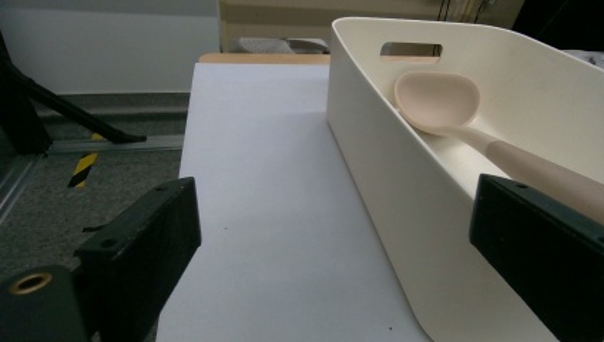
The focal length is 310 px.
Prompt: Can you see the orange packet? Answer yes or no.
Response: No.

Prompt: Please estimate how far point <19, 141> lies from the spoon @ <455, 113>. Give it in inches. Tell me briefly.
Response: The direct distance between point <19, 141> and the spoon @ <455, 113> works out to 55.4 inches.

